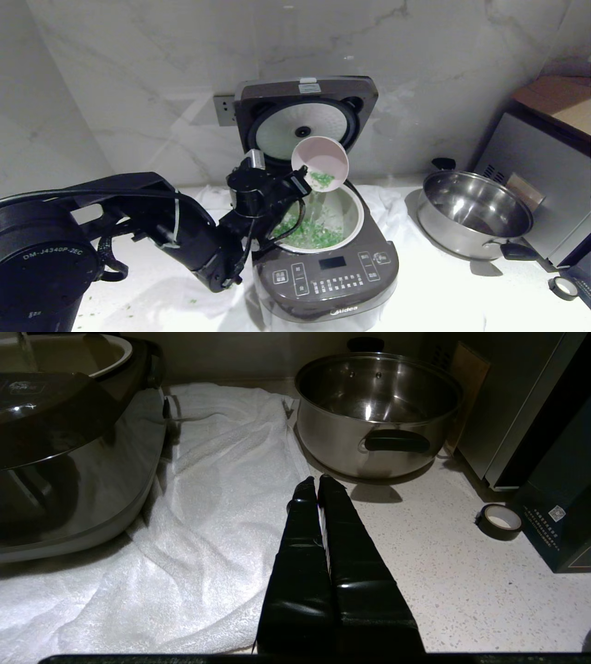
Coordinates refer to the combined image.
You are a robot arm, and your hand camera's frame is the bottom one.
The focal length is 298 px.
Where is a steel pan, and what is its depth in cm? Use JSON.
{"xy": [379, 410], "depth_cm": 54.1}
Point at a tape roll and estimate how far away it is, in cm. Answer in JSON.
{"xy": [499, 521], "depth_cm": 39.6}
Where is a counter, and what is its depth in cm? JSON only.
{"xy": [461, 572], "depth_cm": 35.4}
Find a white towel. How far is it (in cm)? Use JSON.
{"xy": [217, 484], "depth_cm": 43.9}
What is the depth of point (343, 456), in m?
0.426
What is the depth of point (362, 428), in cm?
38.0
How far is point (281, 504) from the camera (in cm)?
41.3
